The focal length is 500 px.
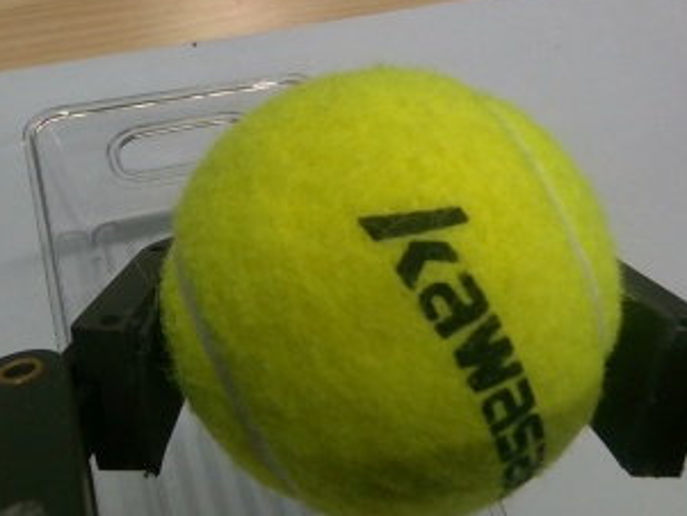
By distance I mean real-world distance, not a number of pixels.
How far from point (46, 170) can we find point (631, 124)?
0.325 meters

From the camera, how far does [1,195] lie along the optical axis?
0.223 metres

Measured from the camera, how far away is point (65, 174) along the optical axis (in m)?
0.185

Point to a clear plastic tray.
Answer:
[76, 167]

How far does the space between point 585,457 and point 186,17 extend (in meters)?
0.315

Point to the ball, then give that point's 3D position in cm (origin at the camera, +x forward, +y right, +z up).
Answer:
[380, 295], at (4.2, 0.3, -0.3)

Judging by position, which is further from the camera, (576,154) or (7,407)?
(576,154)

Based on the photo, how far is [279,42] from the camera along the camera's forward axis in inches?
11.38

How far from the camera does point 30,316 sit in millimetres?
205

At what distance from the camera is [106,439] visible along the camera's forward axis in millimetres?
74

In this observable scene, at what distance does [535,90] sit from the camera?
313 millimetres

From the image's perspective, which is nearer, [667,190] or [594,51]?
[667,190]

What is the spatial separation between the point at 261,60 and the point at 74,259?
5.96 inches

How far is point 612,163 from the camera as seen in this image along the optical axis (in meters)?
0.301

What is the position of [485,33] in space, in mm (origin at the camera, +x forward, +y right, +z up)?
(325, 91, 145)

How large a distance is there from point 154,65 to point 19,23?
0.084 meters

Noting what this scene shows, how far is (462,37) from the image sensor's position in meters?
0.319

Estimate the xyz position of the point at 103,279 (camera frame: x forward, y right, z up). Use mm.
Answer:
(212, -106, -10)

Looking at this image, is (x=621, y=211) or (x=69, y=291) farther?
(x=621, y=211)
